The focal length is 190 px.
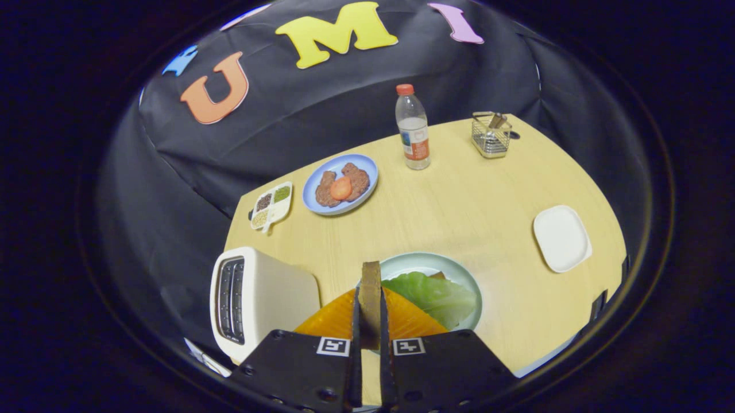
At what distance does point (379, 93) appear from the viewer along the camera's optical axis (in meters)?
0.52

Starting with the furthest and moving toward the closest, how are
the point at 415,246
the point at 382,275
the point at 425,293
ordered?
1. the point at 415,246
2. the point at 382,275
3. the point at 425,293

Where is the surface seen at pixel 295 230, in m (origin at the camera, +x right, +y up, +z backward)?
(-0.189, -0.059, -0.422)

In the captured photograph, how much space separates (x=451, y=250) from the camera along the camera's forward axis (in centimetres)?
29.0

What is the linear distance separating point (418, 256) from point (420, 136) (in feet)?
0.88

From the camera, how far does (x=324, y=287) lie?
1.030 ft

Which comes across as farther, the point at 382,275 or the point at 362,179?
the point at 362,179

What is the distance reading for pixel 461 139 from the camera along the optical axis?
46.2 centimetres

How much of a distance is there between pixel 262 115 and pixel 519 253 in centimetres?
84.1

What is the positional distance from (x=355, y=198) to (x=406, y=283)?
9.18 inches

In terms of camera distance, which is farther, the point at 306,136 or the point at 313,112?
the point at 306,136

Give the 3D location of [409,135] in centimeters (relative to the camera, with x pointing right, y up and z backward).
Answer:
(7.5, 17.5, -34.7)

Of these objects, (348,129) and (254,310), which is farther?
(348,129)

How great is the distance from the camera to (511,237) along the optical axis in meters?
0.26

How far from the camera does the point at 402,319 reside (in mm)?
91

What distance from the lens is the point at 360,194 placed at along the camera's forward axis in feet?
1.34

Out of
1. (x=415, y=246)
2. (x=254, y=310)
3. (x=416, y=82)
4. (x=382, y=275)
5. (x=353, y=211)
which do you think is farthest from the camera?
(x=416, y=82)

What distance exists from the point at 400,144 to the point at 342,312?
52.9 centimetres

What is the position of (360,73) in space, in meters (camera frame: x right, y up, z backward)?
(-0.040, 0.520, -0.447)

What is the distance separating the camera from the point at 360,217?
1.295 ft

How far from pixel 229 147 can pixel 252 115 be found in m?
0.18

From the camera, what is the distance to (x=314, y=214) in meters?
0.44
